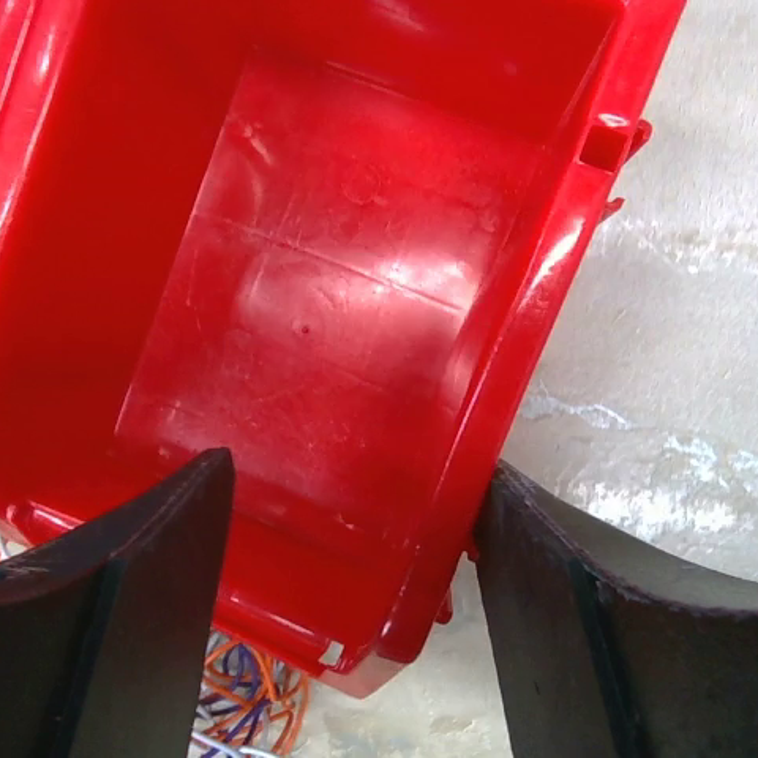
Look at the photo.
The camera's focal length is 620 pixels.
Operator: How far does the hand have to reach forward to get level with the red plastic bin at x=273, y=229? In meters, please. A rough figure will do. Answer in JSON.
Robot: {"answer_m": 0.09}
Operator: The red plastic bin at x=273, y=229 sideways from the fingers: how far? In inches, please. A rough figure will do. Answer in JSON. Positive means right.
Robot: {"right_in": -1}
